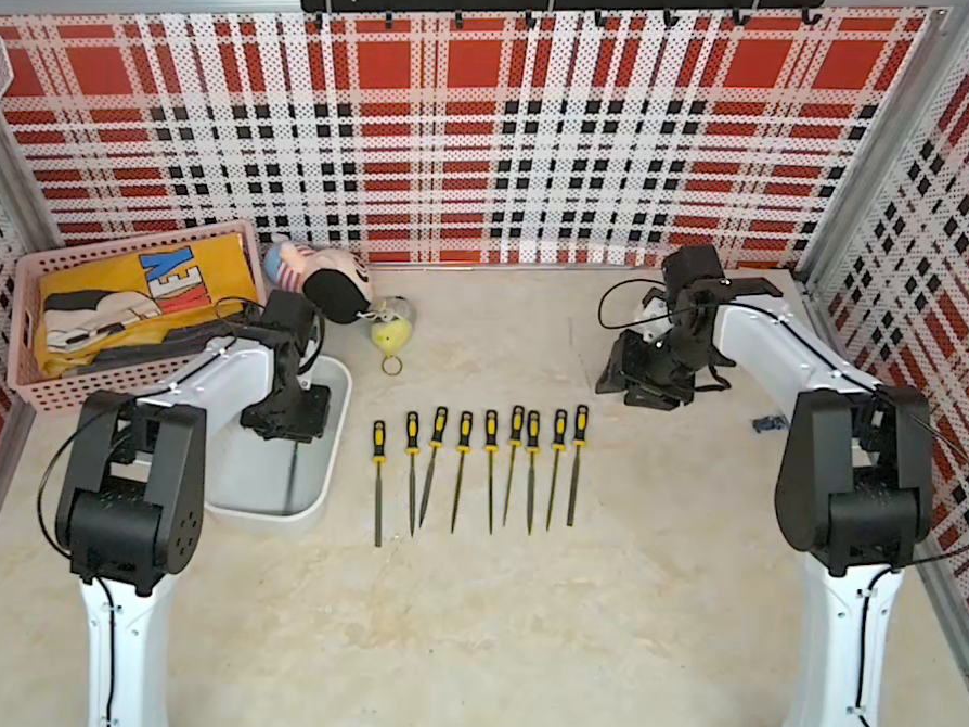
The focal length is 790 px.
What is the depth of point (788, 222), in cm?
121.8
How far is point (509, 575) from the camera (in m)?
0.928
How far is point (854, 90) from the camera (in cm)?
104.6
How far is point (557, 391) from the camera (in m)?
1.102
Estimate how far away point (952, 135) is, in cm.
97.6
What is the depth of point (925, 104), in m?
1.009
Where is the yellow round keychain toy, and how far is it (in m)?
(391, 338), 1.107 m
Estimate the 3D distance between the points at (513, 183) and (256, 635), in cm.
71.6
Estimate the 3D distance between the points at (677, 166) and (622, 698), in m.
0.724
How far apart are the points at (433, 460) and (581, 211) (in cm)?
47.0
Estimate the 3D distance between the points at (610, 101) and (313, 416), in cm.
57.6
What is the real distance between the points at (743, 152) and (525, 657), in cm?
75.2
